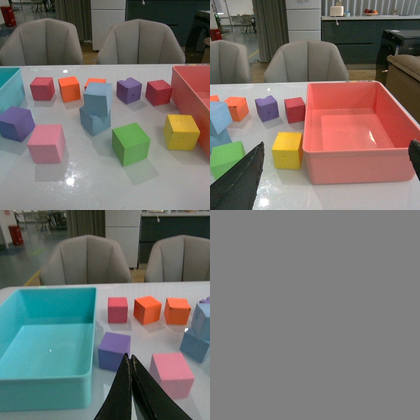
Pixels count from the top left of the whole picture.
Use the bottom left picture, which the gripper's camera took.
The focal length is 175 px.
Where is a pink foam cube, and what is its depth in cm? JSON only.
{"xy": [171, 374], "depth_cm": 29.9}
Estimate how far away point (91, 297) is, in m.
0.52
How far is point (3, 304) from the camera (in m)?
0.43
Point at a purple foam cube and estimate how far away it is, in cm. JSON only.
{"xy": [113, 350], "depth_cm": 34.9}
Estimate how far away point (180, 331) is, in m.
0.50
